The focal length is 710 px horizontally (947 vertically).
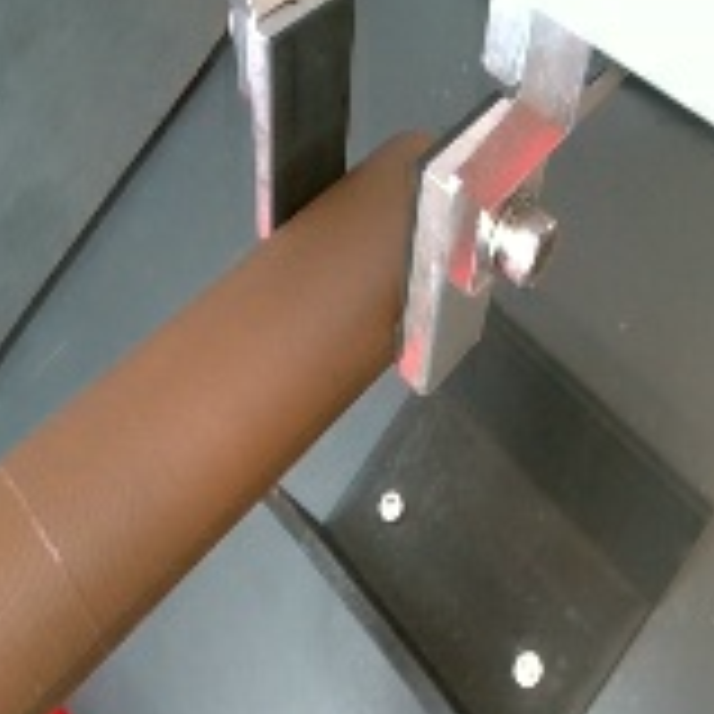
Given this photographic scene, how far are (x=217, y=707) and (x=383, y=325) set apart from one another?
8.56 inches

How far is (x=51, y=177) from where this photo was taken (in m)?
0.40

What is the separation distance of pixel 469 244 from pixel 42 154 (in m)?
0.35

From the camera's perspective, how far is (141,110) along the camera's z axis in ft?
1.35

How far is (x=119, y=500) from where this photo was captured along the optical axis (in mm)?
116

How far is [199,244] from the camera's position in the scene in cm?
39.2

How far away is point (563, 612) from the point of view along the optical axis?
278mm

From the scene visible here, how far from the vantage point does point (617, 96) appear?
346mm

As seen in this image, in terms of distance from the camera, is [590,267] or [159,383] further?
[590,267]

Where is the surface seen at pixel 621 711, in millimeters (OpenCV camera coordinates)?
(102, 102, 269)

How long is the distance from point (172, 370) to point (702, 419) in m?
0.24

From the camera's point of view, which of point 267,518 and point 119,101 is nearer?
point 267,518

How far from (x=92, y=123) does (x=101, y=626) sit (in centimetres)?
33.9

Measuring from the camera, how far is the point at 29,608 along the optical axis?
10.6cm

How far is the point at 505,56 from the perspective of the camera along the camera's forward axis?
4.76 inches

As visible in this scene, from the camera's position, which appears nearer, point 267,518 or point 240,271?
point 240,271

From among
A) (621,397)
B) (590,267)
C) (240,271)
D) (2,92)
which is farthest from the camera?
(2,92)

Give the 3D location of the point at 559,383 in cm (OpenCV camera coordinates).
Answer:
(7.7, 0.8, 27.5)

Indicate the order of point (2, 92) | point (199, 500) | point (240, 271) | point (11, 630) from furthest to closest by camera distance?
point (2, 92), point (240, 271), point (199, 500), point (11, 630)

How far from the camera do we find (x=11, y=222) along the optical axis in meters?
0.40

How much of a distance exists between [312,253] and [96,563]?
0.06 metres

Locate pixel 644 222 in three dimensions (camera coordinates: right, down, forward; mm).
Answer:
(128, -45, 323)

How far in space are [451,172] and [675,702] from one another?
0.711 ft
